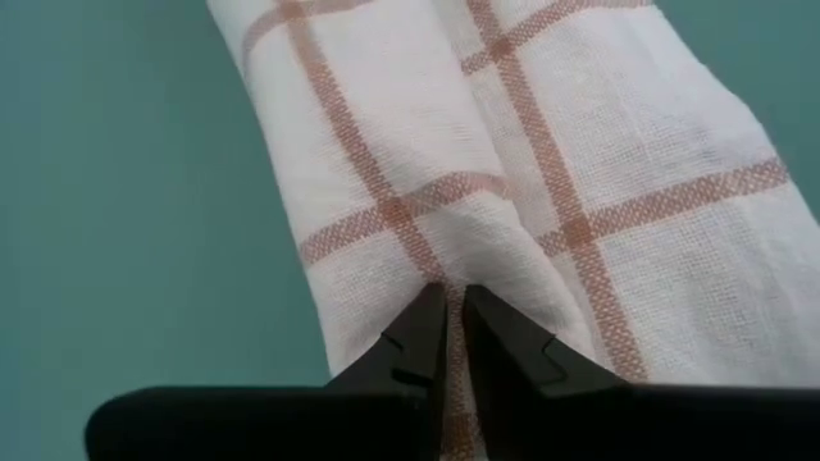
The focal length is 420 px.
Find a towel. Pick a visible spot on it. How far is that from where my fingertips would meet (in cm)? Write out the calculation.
Where the fingertips would meet: pixel (454, 303), depth ≈ 10.9 cm
Towel: pixel (513, 181), depth ≈ 11.1 cm
Ahead = object depth - fingertip depth = 11.1 - 10.9 = 0.2 cm
Right of the fingertips ≈ 1.6 cm
Down from the fingertips ≈ -3.2 cm
Total distance = √(ahead² + right² + down²) = √(0.2² + 1.6² + (-3.2)²) = 3.6 cm
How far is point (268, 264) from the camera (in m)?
0.149
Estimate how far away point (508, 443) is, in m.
0.077
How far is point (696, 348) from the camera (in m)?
0.095
